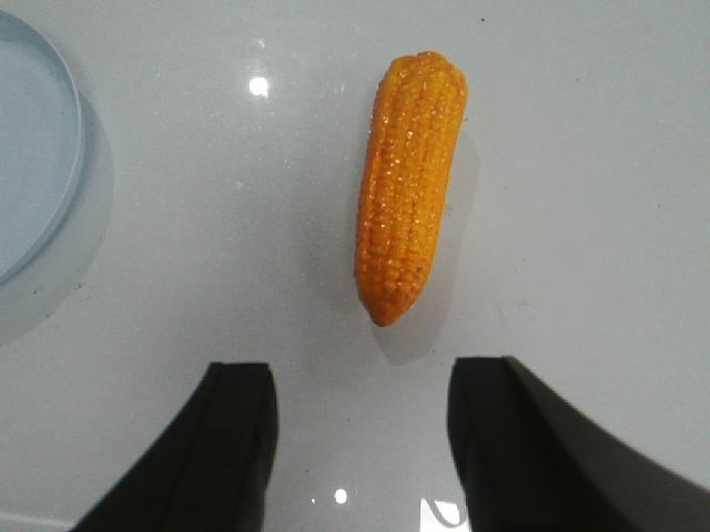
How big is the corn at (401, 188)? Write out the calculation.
Physical size: about 13.6 cm
Edges: (374, 322), (430, 51)
Size in pixels = sqrt((430 - 374)^2 + (322 - 51)^2) = 277 px
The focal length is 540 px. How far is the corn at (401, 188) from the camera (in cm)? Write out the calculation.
Depth = focal length * physical size / size in pixels = 540 * 13.6 / 277 = 26.5 cm
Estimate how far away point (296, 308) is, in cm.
28.6
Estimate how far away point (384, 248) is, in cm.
25.1
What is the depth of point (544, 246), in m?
0.29
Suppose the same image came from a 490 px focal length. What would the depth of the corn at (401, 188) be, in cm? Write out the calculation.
Depth = focal length * physical size / size in pixels = 490 * 13.6 / 277 = 24.1 cm
